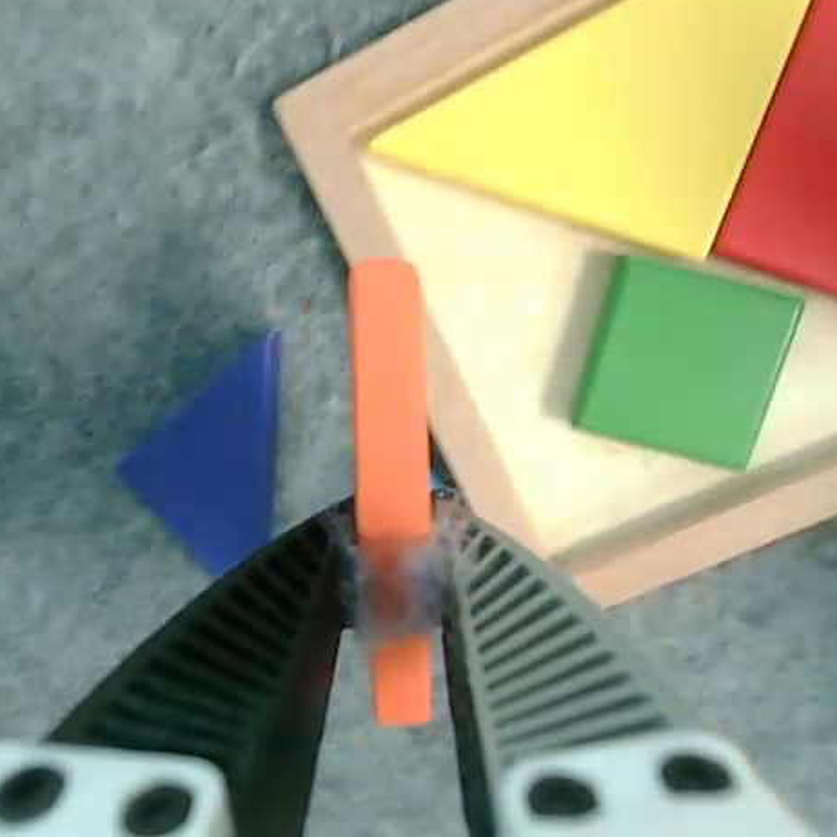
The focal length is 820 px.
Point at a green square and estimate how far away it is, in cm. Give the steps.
Pixel: (690, 345)
Opposite edges: (596, 335), (774, 387)
Size in the image = sqrt((774 - 596)**2 + (387 - 335)**2) = 185 px
Real size ~ 3.5 cm
Distance = focal length * real size / size in the image = 820 * 3.5 / 185 = 15.5 cm
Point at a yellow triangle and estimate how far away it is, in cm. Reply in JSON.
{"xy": [618, 129], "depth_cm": 15.2}
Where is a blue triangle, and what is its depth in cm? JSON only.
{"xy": [202, 469], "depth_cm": 17.4}
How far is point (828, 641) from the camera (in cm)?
17.5
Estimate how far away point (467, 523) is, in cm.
11.9
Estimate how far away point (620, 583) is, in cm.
16.9
